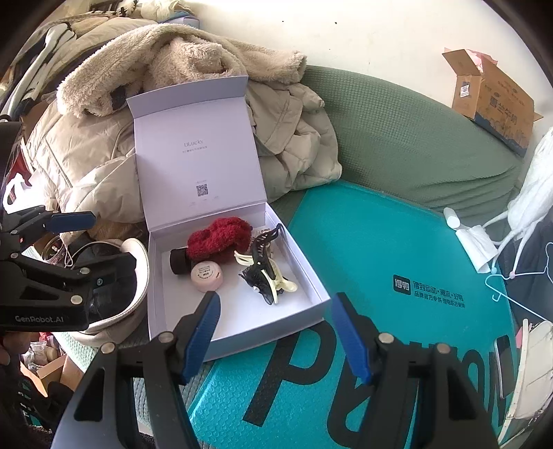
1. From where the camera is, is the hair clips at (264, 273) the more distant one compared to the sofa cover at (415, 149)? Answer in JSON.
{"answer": false}
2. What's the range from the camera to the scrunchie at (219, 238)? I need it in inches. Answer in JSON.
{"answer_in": 11.9}
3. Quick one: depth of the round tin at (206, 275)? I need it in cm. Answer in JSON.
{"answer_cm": 30.5}
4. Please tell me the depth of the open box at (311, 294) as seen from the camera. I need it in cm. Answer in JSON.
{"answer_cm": 28.8}
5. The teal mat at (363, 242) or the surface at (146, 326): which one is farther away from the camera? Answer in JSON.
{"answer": "teal mat at (363, 242)"}
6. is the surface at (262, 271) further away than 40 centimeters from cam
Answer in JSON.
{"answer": false}
